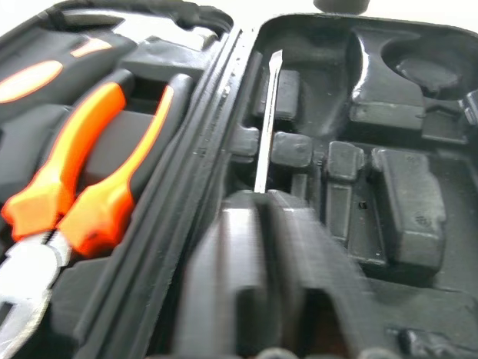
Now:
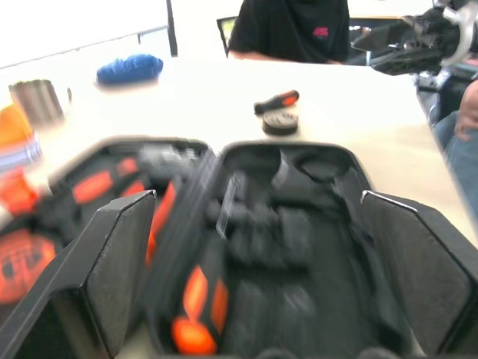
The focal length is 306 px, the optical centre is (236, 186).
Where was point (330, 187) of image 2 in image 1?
[456, 107]
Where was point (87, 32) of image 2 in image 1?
out of view
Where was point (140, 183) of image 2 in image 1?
[115, 84]
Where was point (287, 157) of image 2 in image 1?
[371, 45]
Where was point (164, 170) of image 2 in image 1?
[158, 63]
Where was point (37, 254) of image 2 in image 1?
out of view
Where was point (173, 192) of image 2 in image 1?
[172, 103]
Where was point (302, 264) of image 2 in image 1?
[426, 266]
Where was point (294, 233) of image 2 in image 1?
[406, 198]
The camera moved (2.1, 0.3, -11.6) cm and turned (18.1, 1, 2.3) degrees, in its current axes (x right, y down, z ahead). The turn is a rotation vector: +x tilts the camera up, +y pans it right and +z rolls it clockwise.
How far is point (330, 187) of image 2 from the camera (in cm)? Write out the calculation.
Match in image 1: (456, 107)
Lens distortion: small
Corrected for the turn = (456, 107) rotated by (-18.1, -1, -2.3) degrees = (440, 197)
Shift in x = 440 − 330 = 110 px
Pixels from centre = 440 − 236 = 204 px
Depth = (focal length × move right − pixels from centre × move ahead) / shift = (306 × 2.1 − 204 × (-11.6)) / 110 = (642.6 − (-2366.4)) / 110 = 3009 / 110 = 27.4 cm
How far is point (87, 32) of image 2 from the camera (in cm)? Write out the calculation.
Match in image 1: out of view, so can't triangulate
Depth ≈ 97.5 cm
